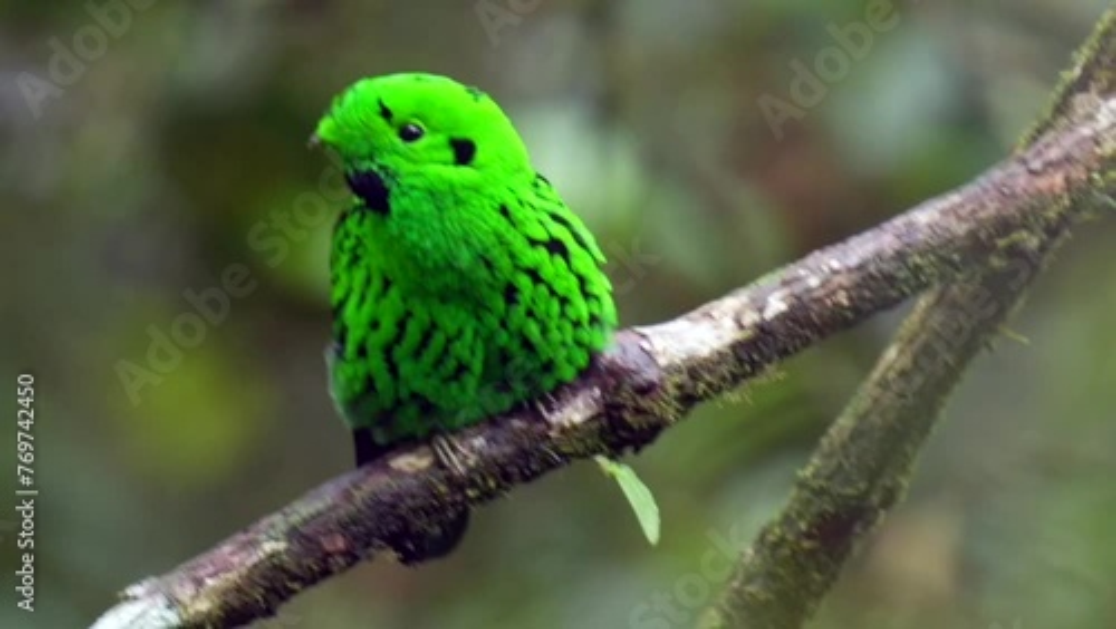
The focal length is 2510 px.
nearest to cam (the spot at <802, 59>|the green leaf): The green leaf
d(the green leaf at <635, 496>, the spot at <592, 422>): 5.9cm
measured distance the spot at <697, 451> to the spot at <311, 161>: 20.6cm
